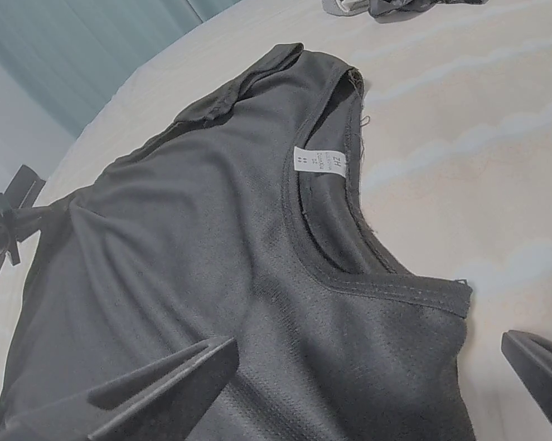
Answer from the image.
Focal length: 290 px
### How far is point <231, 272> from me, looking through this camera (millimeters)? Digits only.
179

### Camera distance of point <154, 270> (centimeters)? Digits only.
23.3

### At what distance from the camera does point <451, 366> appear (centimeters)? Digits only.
8.5

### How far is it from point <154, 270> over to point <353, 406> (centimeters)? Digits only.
18.5

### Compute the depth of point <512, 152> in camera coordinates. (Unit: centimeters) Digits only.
11.3

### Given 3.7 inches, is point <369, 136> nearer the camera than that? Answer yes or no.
no

